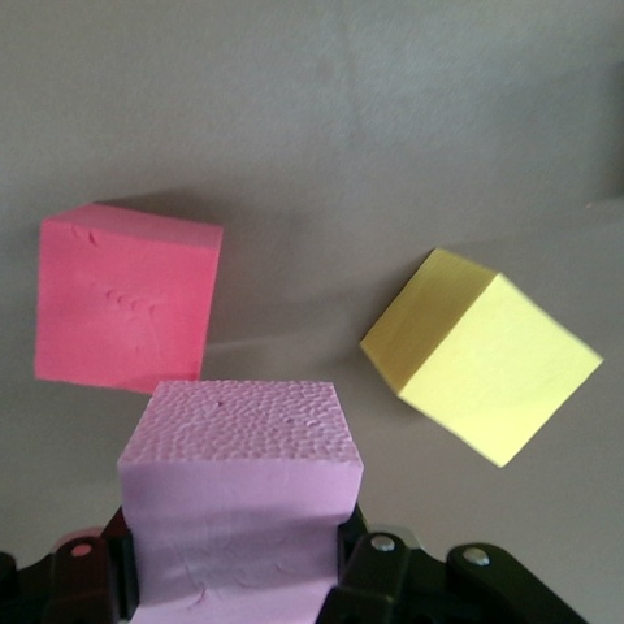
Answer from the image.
<question>I'm about to grab the yellow block at 481,354. How wide is it in m? Round it.</question>
<answer>0.08</answer>
<question>Estimate the camera's range to the yellow block at 481,354. I need it in m. Round it.</question>
<answer>0.20</answer>
<question>Need depth of the red block at 125,298 from the camera. I need it in m. Round it.</question>
<answer>0.18</answer>
<question>how far away is the yellow block at 481,354 from the red block at 125,298
I need it in m. Round it.</question>
<answer>0.14</answer>
